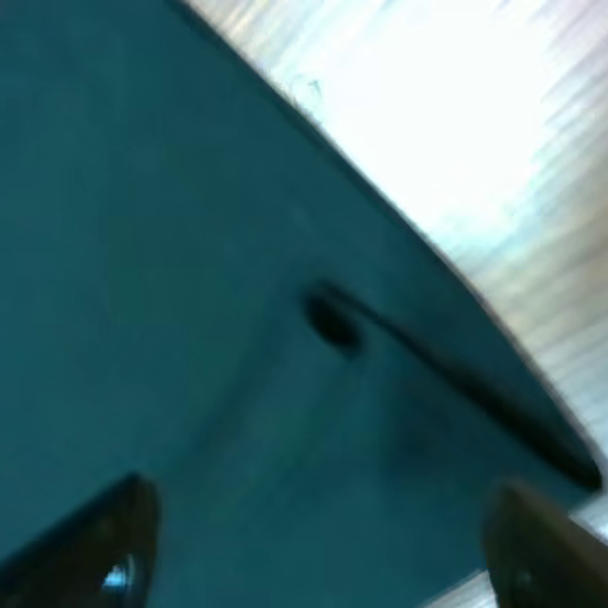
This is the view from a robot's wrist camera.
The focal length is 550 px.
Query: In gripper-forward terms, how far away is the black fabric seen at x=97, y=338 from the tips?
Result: Moving straight along its axis, the tool tip reaches the level of the black fabric seen at x=97, y=338 after 0.148 m.
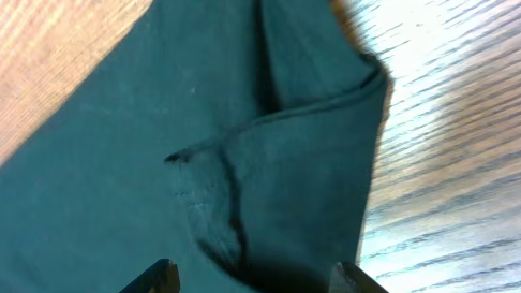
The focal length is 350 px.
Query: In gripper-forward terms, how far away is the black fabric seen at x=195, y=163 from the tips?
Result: Moving straight along its axis, the tool tip reaches the level of the black fabric seen at x=195, y=163 after 0.093 m.
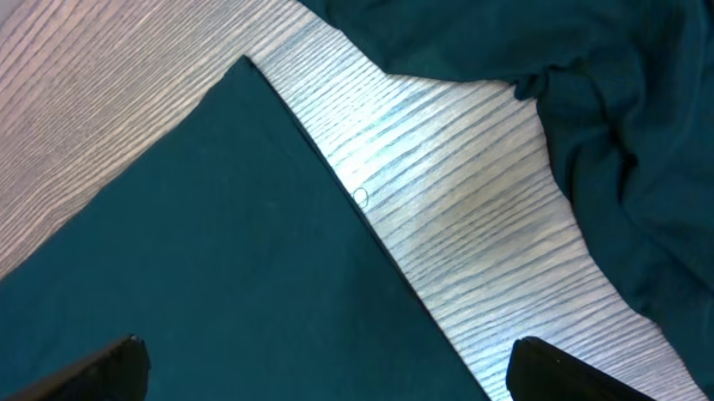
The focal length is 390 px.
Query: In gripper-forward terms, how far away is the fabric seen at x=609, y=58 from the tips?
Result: Moving straight along its axis, the tool tip reaches the level of the fabric seen at x=609, y=58 after 0.165 m.
